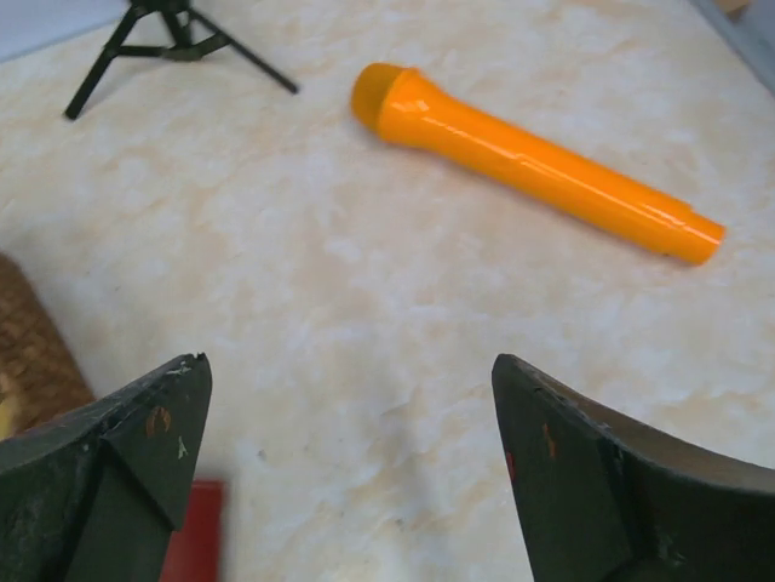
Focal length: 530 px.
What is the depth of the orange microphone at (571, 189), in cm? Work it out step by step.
Physical span ~ 23.0 cm
Endpoints: (356, 82), (708, 257)
Apparent span = sqrt((708 - 356)**2 + (257 - 82)**2) = 393 px
Depth = focal length * physical span / apparent span = 530 * 23.0 / 393 = 31.0 cm
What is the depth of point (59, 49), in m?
0.455
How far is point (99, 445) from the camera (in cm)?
8.7
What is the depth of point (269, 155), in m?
0.375
